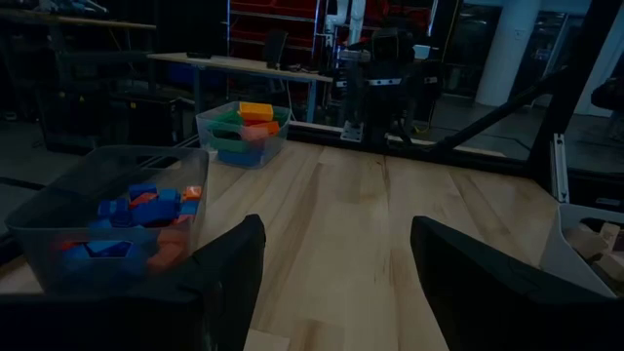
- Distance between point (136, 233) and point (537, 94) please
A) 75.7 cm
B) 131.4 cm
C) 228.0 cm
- A) 75.7 cm
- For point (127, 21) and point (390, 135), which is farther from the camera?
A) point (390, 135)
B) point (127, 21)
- B) point (127, 21)
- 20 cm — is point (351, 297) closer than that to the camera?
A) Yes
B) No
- B) No
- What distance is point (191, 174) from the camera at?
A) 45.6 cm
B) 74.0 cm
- A) 45.6 cm
